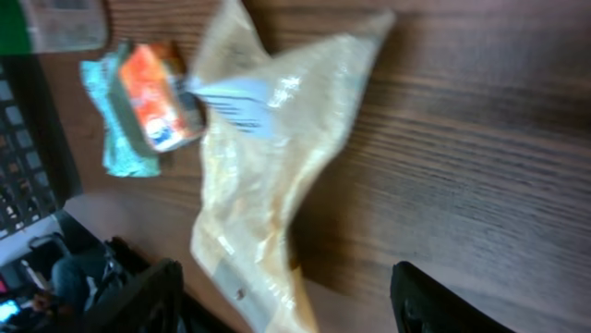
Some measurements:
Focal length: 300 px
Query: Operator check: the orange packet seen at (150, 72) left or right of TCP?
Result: Left.
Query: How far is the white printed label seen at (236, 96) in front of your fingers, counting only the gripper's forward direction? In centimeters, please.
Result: 9.2 cm.
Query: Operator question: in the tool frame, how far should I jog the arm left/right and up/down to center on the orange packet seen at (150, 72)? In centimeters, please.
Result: Left by 10.4 cm, up by 4.2 cm.
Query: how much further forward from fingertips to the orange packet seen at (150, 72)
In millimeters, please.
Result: 152 mm.
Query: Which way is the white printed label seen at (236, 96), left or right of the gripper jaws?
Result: Left.
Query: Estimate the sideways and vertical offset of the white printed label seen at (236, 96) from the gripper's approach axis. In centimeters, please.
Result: Left by 3.1 cm, up by 3.7 cm.
